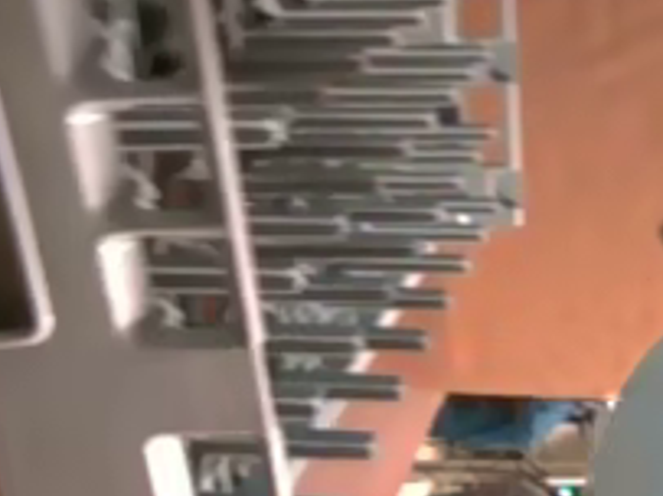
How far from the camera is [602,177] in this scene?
92.0cm

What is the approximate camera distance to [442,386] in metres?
1.008

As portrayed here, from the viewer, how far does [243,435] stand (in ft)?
1.151

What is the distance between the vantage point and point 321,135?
57.8cm

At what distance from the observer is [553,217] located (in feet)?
3.122

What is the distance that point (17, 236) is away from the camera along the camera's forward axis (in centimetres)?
34.1

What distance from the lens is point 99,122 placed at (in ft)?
1.081

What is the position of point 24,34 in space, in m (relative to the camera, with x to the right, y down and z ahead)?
(-0.080, -0.057, 0.318)

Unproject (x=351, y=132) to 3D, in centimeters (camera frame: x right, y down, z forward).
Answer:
(1.3, -6.1, 58.6)

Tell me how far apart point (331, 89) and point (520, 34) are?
13.21 inches

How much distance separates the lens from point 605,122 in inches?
35.44

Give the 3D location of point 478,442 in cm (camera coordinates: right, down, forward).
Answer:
(43.2, 56.8, 306.0)

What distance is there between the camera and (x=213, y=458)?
368 millimetres
